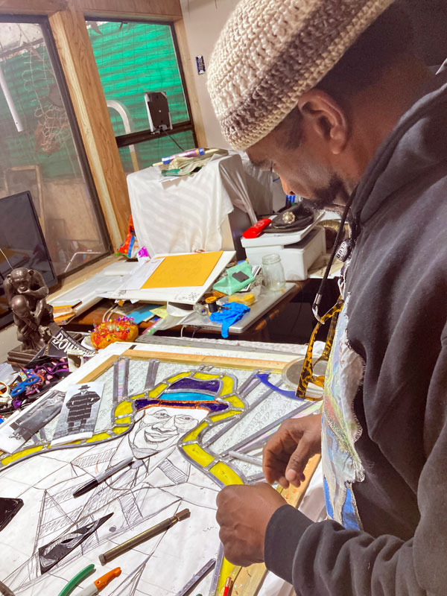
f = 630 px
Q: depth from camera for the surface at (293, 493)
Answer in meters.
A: 1.09 m
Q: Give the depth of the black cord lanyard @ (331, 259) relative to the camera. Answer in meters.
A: 1.04 m
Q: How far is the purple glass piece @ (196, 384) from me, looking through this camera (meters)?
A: 1.41 m
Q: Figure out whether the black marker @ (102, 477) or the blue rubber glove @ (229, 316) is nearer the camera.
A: the black marker
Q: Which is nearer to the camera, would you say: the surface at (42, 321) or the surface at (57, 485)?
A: the surface at (57, 485)
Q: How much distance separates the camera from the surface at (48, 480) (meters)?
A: 1.22 m
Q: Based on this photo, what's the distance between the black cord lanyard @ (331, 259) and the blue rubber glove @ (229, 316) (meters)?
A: 0.84 m
